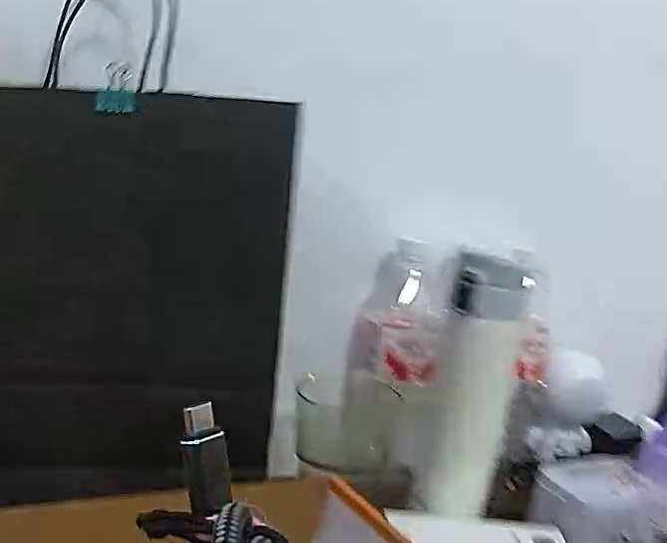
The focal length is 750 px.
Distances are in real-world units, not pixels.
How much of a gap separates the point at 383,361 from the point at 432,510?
13.6 cm

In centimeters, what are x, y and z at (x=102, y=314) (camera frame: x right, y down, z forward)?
(-15.4, 2.7, 48.2)

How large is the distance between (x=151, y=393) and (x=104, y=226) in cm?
12.1

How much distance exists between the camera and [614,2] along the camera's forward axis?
0.713 metres

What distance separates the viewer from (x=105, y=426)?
19.43 inches

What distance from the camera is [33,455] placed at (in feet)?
1.567

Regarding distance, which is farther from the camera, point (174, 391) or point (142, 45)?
point (142, 45)

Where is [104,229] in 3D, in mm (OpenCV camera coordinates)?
(-149, -30, 475)

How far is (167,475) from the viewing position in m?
0.514

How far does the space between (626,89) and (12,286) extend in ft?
2.059

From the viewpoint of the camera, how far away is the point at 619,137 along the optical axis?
0.749m

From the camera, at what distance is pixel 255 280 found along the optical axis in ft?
1.665

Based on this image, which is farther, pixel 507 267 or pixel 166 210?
pixel 507 267

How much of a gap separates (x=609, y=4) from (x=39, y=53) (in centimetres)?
55.3

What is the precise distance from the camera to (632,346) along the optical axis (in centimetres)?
82.4

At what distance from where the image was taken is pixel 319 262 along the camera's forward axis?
0.653 m

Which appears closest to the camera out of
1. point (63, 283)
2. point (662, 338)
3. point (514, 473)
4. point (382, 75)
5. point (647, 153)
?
point (63, 283)

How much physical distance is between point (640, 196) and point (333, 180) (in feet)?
1.199

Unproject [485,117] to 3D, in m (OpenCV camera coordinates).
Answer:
(0.143, -0.146, 0.683)

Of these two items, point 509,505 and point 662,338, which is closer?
point 509,505

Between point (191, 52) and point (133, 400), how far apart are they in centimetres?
27.7

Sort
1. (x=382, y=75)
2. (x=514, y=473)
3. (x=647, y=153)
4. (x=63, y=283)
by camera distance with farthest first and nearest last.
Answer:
(x=647, y=153)
(x=514, y=473)
(x=382, y=75)
(x=63, y=283)

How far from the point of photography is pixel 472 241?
0.707 meters
